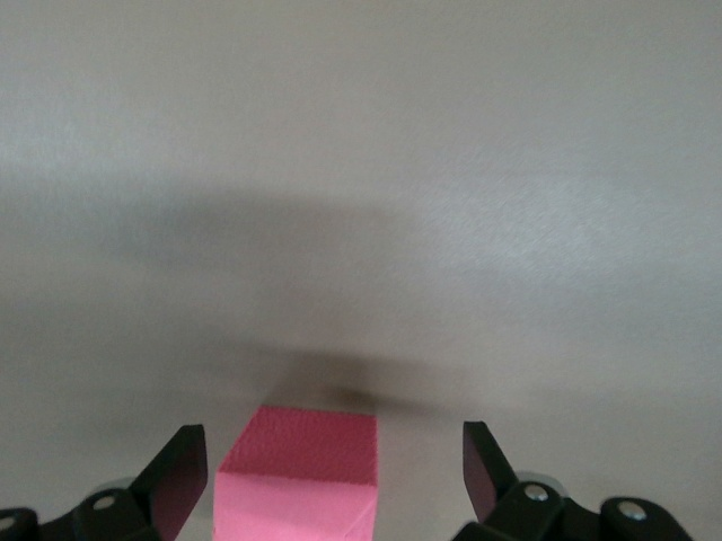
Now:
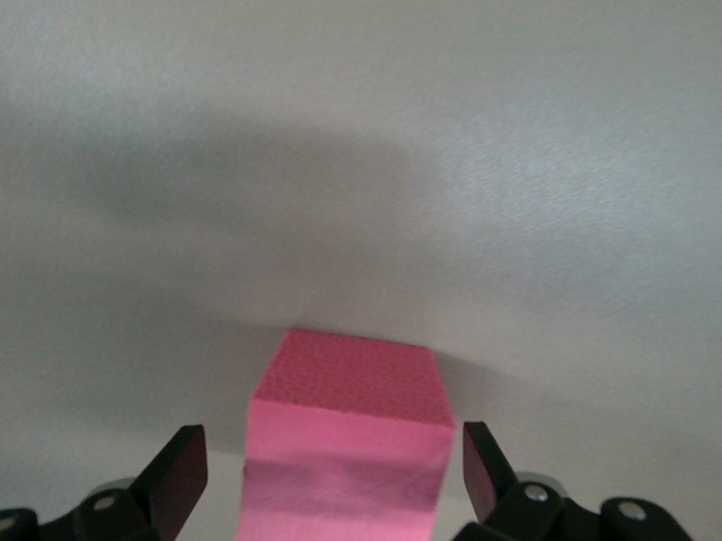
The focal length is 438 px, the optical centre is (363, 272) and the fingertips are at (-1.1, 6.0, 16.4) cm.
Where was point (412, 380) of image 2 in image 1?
[352, 447]
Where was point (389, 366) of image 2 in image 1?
[336, 436]
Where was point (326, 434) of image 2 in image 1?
[276, 497]
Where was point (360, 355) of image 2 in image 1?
[313, 427]
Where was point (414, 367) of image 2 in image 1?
[357, 436]
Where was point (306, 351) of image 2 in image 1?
[268, 426]
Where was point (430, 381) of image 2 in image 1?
[368, 446]
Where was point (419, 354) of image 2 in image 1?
[365, 423]
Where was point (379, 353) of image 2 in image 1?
[330, 424]
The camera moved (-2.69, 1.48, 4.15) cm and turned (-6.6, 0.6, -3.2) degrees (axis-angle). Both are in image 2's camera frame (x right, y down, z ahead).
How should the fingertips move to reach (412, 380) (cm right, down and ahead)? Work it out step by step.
Match in image 1: (352, 447)
Lens distortion: small
Without the rotation = (352, 447) rotated by (6.6, -0.6, 3.2) degrees = (340, 390)
Parallax in x = 340 - 412 = -72 px
Pixels from centre = 340 - 363 = -23 px
Depth = (focal length · move right - pixels from centre · move ahead) / parallax = (438 · (-2.69) - (-23) · 4.15) / (-72) = (-1178.22 - (-95.45)) / (-72) = -1082.77 / (-72) = 15.0 cm
Right of the camera = (x - centre x) · depth / focal length = (412 - 363) · 15.0 / 438 = 1.7 cm
Down from the camera = (y - centre y) · depth / focal length = (380 - 272) · 15.0 / 438 = 3.7 cm
Offset = (right, down, depth) - fingertips = (1.7, 3.7, 15.0) - (-1.1, 6.0, 16.4) = (2.8, -2.3, -1.4) cm
Between the fingers? no
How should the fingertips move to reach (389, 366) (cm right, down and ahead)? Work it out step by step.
Match in image 1: (336, 436)
Lens distortion: small
Without the rotation = (336, 436) rotated by (6.6, -0.6, 3.2) degrees = (325, 379)
Parallax in x = 325 - 389 = -64 px
Pixels from centre = 325 - 363 = -38 px
Depth = (focal length · move right - pixels from centre · move ahead) / parallax = (438 · (-2.69) - (-38) · 4.15) / (-64) = (-1178.22 - (-157.7)) / (-64) = -1020.52 / (-64) = 15.9 cm
Right of the camera = (x - centre x) · depth / focal length = (389 - 363) · 15.9 / 438 = 0.9 cm
Down from the camera = (y - centre y) · depth / focal length = (366 - 272) · 15.9 / 438 = 3.4 cm
Offset = (right, down, depth) - fingertips = (0.9, 3.4, 15.9) - (-1.1, 6.0, 16.4) = (2.0, -2.6, -0.5) cm
Between the fingers? no
